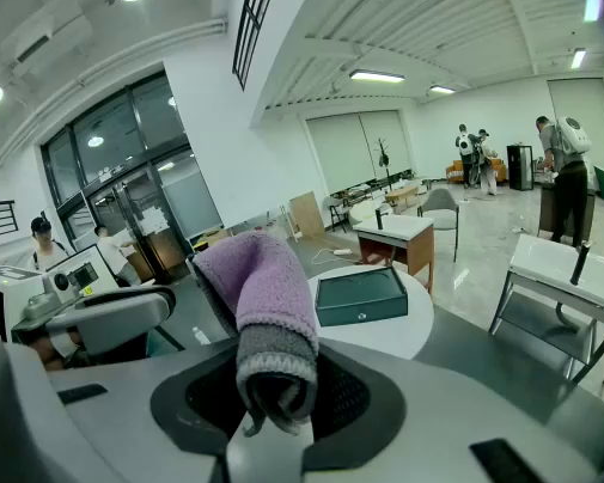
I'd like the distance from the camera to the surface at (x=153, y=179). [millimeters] Around 2738 millimeters.
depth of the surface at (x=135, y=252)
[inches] Its depth is about 109.8 inches.
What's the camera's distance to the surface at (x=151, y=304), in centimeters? Looks like 10.2 centimeters.
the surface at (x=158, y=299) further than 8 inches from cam no
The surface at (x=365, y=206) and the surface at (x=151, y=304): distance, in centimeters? About 395.2 centimeters, straight-line.
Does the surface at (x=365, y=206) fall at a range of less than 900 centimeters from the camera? yes
